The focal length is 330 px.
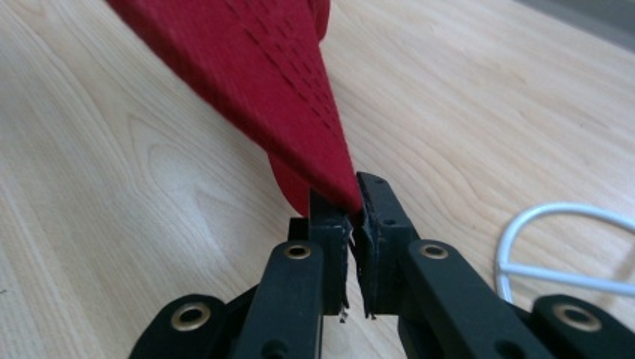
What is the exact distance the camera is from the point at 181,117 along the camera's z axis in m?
0.20

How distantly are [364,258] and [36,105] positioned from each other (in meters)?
0.21

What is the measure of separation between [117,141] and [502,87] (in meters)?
0.29

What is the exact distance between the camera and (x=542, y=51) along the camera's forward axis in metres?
0.33

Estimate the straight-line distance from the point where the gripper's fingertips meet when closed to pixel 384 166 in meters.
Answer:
0.09

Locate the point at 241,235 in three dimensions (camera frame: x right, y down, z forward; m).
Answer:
(-0.035, 0.027, 0.153)

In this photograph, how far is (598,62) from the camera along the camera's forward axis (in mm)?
333

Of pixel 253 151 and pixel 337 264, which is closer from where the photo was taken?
pixel 337 264

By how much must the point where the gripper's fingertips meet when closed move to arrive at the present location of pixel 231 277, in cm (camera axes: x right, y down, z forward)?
(-4.6, 3.6, 2.7)

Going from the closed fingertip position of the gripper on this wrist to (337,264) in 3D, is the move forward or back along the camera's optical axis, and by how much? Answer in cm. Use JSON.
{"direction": "back", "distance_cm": 3.5}

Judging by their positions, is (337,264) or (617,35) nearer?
(337,264)

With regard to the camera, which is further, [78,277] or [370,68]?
[370,68]

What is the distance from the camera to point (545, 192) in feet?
0.66

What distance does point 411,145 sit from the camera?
21.0 centimetres

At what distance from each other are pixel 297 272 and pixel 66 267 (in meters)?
0.12

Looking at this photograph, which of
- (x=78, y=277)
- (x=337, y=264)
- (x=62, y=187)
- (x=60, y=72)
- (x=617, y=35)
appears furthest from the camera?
(x=617, y=35)

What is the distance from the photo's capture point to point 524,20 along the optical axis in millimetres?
377

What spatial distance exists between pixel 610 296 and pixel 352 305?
133mm

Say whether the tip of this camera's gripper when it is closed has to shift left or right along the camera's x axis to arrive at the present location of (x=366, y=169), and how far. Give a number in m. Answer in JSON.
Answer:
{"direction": "right", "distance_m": 0.020}

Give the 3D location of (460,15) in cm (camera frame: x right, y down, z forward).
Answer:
(15.9, -18.1, 35.8)

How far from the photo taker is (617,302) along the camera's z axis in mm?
158

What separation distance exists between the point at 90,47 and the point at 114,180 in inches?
5.10

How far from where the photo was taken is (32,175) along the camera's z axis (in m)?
0.16

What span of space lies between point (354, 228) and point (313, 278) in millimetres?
28

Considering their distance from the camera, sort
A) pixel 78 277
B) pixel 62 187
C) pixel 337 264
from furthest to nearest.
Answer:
pixel 62 187 → pixel 78 277 → pixel 337 264

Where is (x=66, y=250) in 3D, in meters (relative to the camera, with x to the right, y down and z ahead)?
(-0.106, 0.030, 0.137)

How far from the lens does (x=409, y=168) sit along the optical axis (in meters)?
0.20
